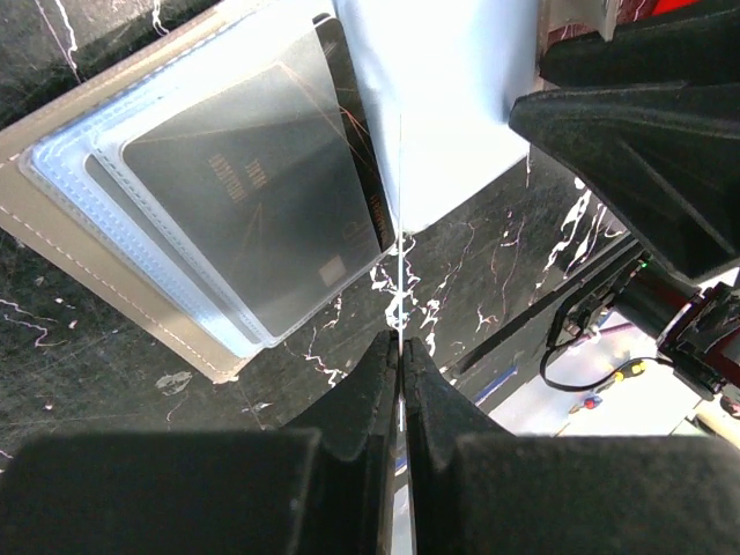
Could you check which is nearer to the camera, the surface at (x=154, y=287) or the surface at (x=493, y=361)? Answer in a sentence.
Pretty sure it's the surface at (x=154, y=287).
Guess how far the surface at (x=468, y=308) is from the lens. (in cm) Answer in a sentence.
That's 28.7 cm.
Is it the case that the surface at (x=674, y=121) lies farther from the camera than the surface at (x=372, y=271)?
nope
